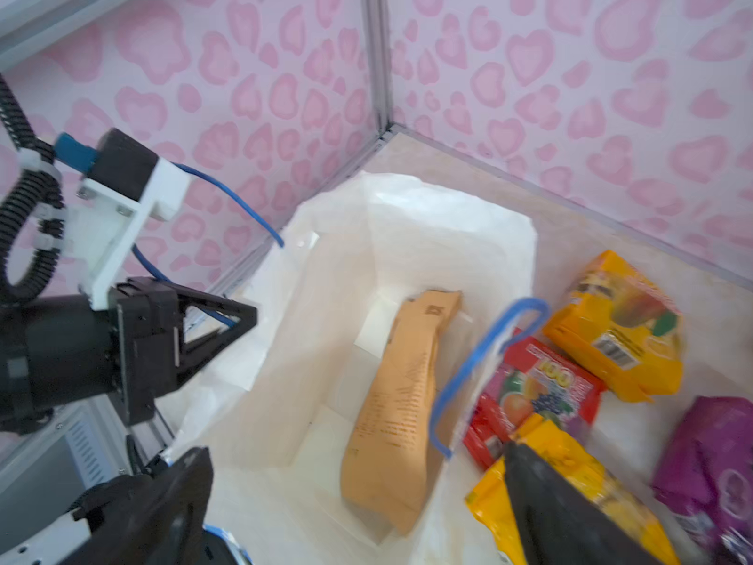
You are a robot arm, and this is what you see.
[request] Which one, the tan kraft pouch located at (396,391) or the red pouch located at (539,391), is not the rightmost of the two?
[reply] The tan kraft pouch
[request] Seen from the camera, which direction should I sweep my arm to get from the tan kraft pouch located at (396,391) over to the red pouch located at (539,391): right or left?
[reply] Right
